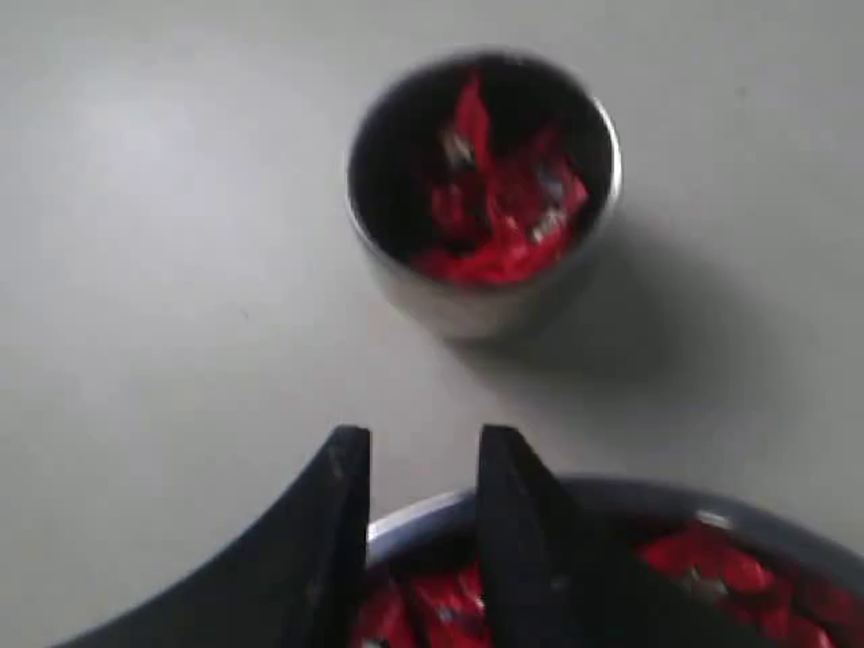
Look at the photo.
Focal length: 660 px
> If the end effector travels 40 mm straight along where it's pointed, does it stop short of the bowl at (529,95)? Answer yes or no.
Yes
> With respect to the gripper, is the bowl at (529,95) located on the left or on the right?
right
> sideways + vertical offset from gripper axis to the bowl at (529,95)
Right: 27 mm, up: 61 mm
